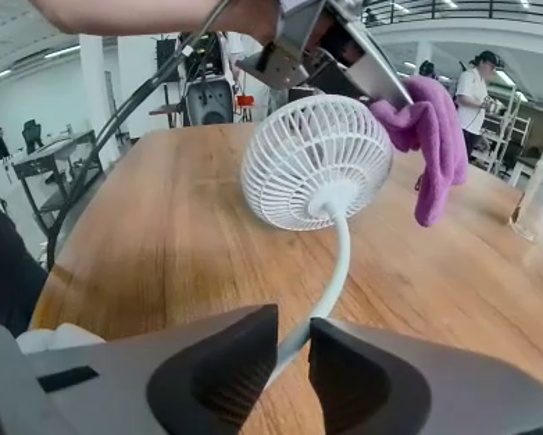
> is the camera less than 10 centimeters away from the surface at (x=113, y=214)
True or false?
false
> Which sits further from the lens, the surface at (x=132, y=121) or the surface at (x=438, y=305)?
the surface at (x=132, y=121)
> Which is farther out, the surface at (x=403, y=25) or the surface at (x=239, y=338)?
the surface at (x=403, y=25)
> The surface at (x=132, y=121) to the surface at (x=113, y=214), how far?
about 380.7 centimeters
